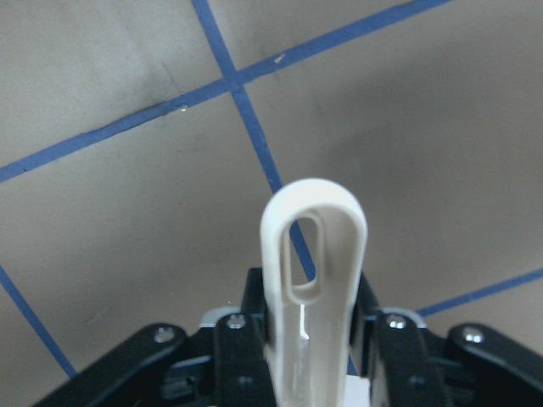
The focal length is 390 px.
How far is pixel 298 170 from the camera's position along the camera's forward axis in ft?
0.997

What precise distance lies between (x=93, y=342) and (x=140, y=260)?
0.297ft

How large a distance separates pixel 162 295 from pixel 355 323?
0.236 meters

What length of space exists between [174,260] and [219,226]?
48mm

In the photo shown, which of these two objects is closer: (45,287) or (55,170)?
(55,170)

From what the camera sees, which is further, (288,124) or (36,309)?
(36,309)

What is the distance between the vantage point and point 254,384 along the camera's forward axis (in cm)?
8.3

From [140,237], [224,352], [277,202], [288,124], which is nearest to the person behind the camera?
[224,352]

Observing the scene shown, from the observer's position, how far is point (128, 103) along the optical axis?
0.950 feet

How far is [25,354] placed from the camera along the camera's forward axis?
1.139 feet

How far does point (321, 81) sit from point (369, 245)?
0.446 ft

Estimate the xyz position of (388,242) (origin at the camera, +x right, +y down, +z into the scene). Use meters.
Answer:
(0.093, 0.033, 0.323)

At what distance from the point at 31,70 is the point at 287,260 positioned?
0.259 m

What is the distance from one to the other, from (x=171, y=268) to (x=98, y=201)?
7.8cm

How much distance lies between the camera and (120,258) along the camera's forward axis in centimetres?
32.1

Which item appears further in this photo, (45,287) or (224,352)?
(45,287)

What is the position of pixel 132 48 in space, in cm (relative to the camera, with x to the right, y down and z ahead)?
(-10.1, -10.9, 27.9)

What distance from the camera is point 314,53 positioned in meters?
0.280

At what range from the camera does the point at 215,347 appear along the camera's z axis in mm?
98

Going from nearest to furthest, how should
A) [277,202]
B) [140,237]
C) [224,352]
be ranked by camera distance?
1. [224,352]
2. [277,202]
3. [140,237]

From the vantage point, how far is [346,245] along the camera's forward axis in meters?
0.132

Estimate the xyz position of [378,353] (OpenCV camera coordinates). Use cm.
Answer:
(2.5, 3.7, 9.5)

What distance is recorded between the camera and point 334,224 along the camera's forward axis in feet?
0.434
